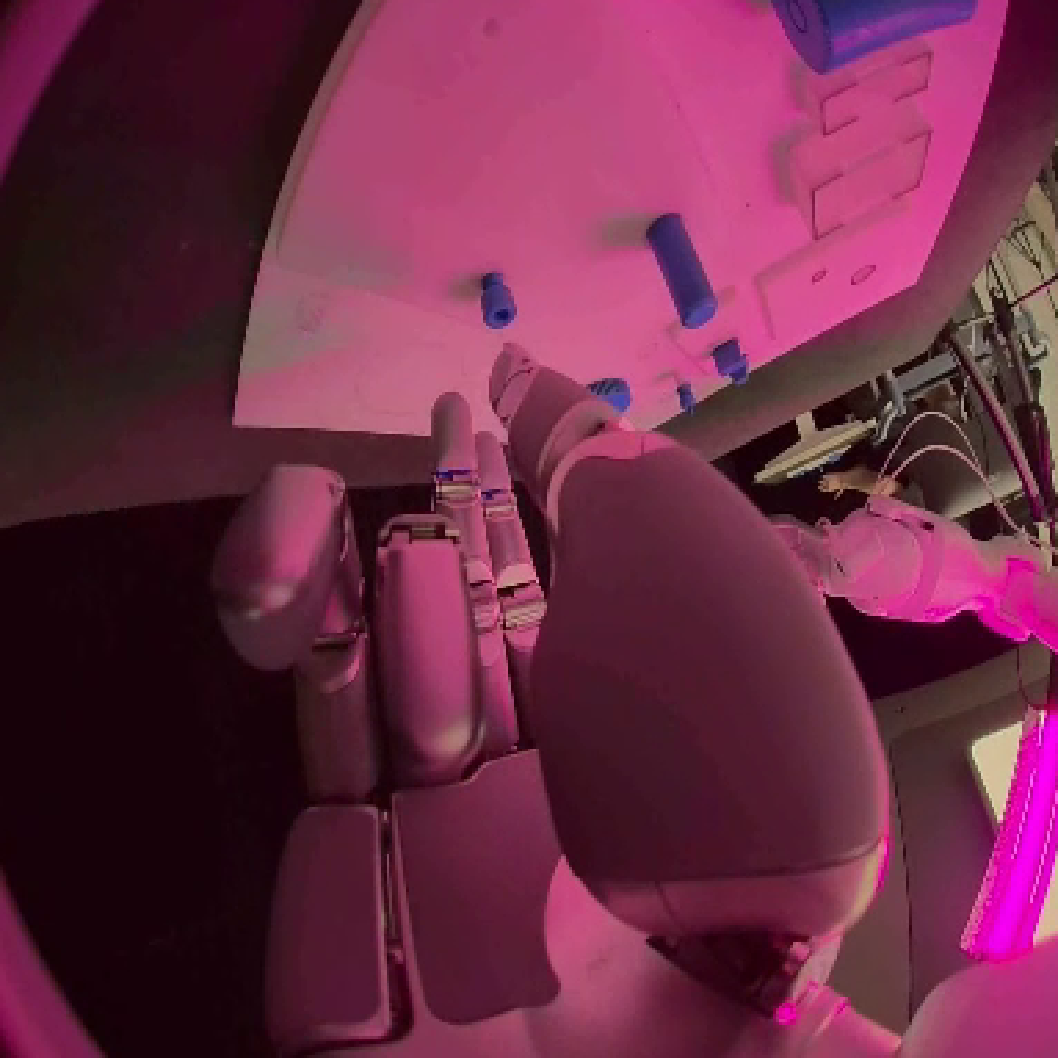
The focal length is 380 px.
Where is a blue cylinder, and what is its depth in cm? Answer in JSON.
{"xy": [694, 299], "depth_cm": 13.0}
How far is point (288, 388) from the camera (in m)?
0.15
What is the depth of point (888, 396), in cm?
100.5
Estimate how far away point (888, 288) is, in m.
0.24
